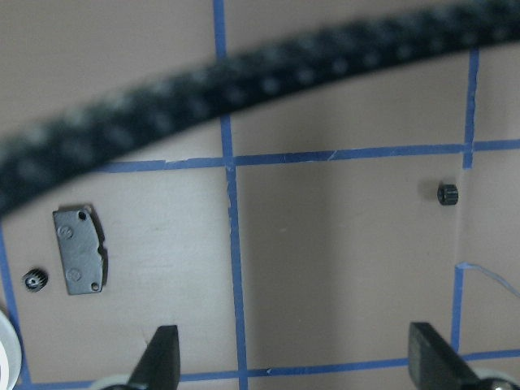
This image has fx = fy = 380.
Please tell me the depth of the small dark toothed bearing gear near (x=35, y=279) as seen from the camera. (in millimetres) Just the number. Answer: 387
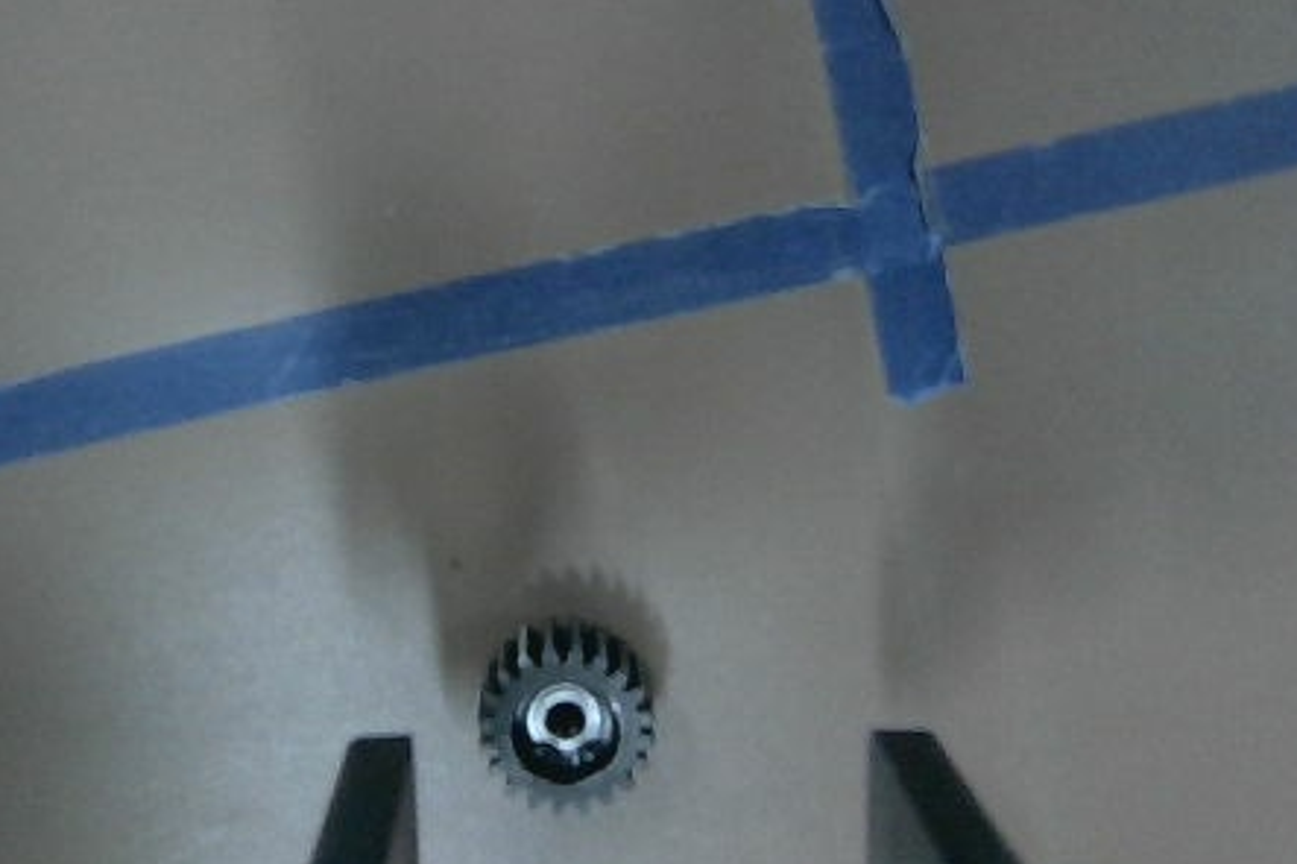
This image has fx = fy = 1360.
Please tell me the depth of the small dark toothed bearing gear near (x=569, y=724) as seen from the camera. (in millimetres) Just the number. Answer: 174
